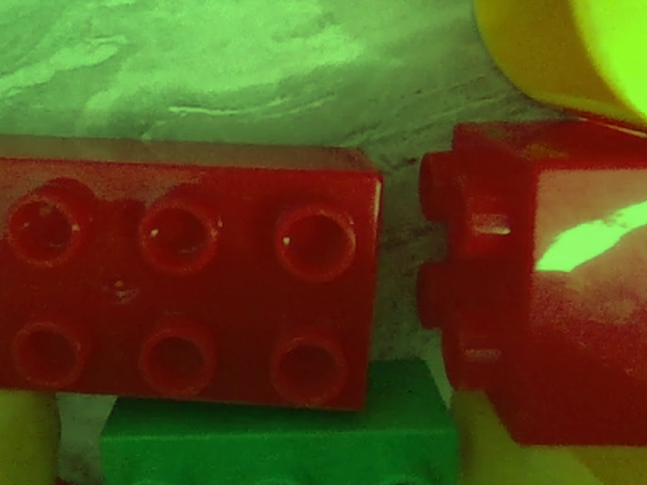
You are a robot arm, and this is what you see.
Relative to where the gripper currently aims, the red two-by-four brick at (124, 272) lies 1.6 centimeters left and 2.7 centimeters up.
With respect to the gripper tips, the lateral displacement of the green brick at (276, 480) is 0.3 centimeters right.
